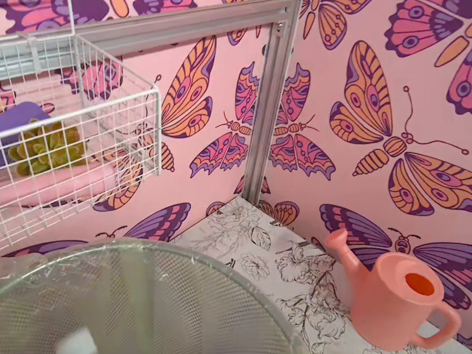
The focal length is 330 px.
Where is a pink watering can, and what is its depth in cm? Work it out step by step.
Pixel: (397, 293)
Edges: (351, 308), (428, 266)
Apparent span = sqrt((428 - 351)**2 + (308 - 266)**2) = 88 px
Physical span ~ 13.6 cm
Depth = focal length * physical span / apparent span = 330 * 13.6 / 88 = 51.0 cm
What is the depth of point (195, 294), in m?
0.302
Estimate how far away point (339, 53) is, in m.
0.592
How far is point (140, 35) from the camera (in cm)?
40.6
